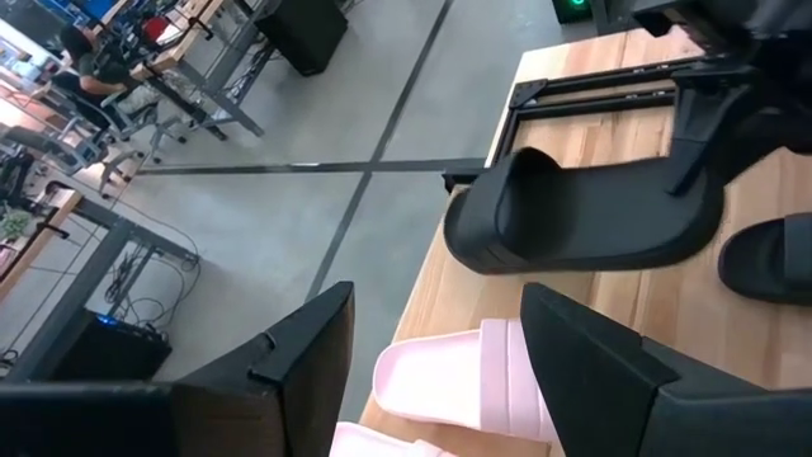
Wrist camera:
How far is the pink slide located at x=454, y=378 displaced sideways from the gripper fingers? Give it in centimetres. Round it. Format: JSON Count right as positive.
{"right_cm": 4}
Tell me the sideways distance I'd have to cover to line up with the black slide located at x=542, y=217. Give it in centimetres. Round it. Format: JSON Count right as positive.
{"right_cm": 9}
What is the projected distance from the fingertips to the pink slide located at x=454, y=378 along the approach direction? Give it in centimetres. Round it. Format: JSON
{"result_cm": 24}
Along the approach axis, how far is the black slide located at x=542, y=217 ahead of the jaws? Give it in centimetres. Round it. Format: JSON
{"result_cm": 21}
